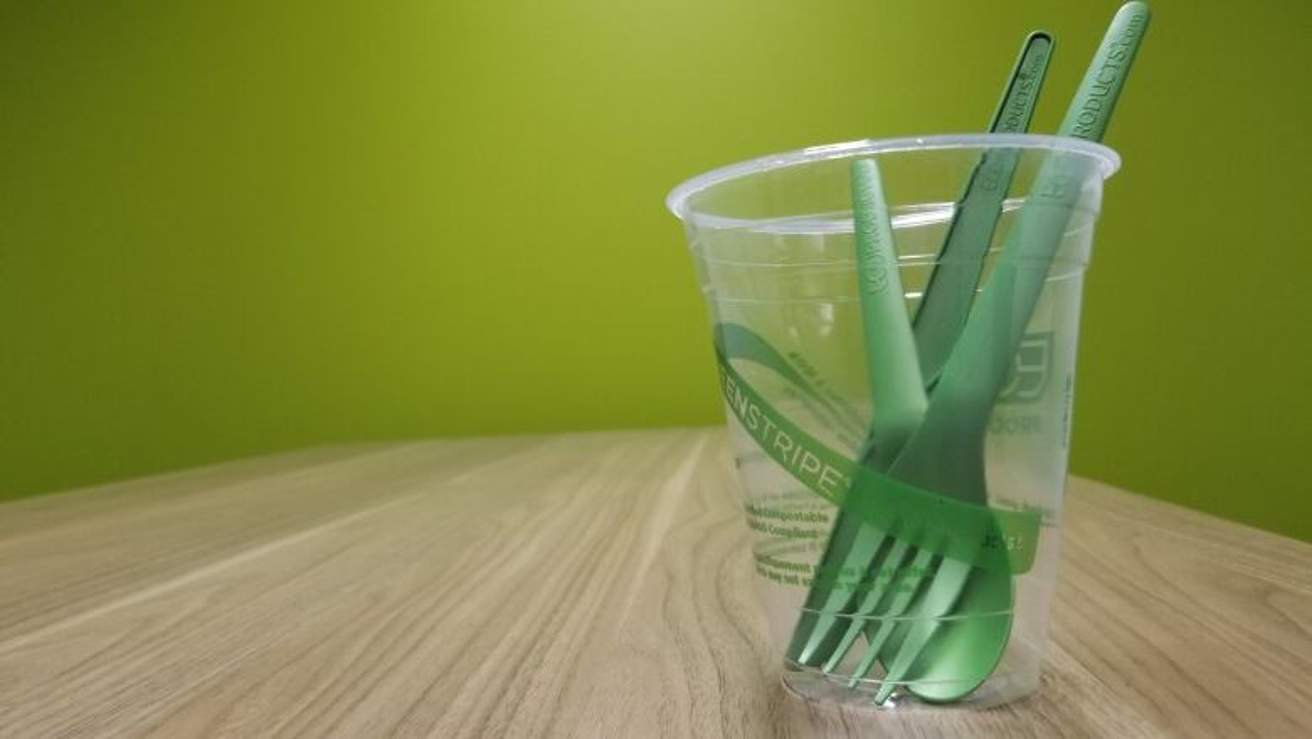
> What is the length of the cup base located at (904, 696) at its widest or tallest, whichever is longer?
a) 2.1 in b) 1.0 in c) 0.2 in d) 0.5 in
a) 2.1 in
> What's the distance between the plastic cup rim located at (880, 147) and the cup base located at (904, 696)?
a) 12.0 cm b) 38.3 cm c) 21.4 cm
a) 12.0 cm
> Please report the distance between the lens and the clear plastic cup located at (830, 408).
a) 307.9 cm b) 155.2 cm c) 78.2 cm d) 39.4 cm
d) 39.4 cm
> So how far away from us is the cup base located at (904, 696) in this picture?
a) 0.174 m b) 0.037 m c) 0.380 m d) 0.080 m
c) 0.380 m
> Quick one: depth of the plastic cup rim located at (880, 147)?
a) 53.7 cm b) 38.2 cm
b) 38.2 cm
